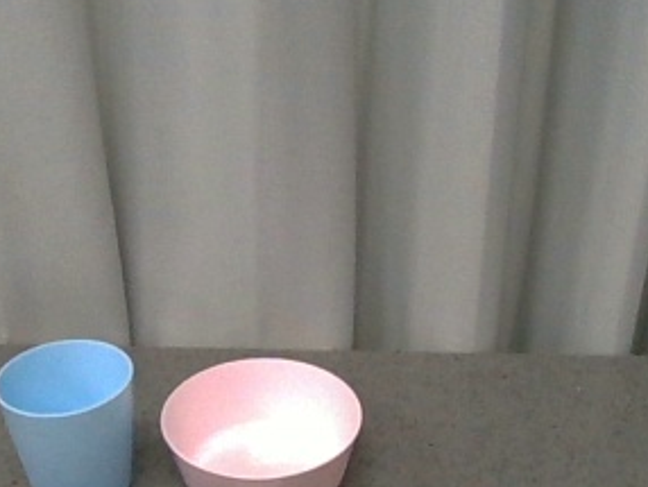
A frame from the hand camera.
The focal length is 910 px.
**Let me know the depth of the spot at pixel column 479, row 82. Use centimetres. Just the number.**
60.4

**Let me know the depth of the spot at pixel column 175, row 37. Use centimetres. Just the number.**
59.0

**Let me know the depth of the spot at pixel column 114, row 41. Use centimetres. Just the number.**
60.0

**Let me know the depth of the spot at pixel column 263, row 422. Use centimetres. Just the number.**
58.2

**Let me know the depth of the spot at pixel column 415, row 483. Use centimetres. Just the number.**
54.2

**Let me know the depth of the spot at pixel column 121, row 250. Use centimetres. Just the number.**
66.8

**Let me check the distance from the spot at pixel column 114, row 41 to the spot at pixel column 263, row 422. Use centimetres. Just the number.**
26.7

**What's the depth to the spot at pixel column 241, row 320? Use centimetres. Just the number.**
68.1

